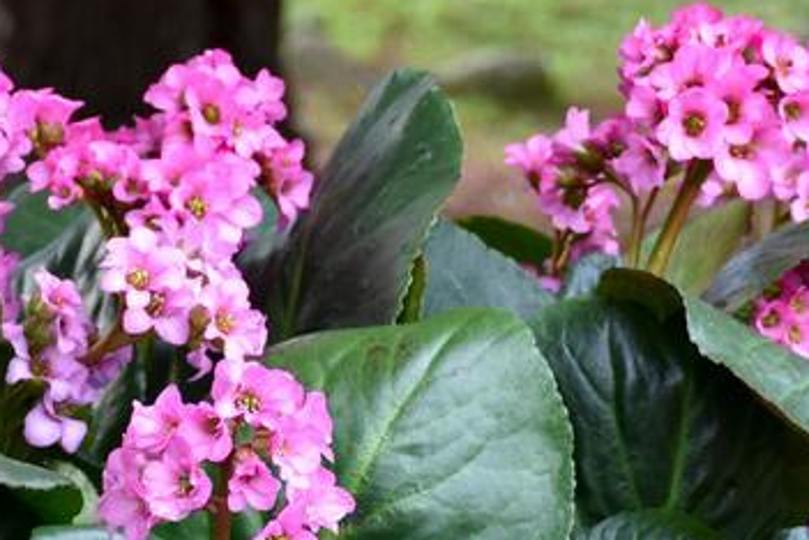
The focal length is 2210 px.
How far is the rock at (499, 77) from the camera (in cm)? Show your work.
Edge pixels: (437, 72), (559, 93)
Physical span ~ 37.9 cm
Apparent span = sqrt((559 - 437)**2 + (93 - 72)**2) = 124 px
Depth = focal length * physical span / apparent span = 2210 * 37.9 / 124 = 675.5 cm
